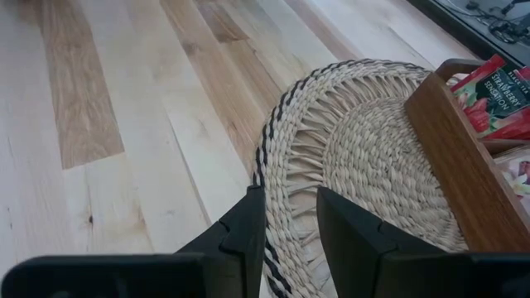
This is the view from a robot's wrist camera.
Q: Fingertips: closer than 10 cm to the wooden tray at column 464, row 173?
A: No
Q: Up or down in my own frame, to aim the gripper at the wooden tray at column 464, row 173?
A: Down
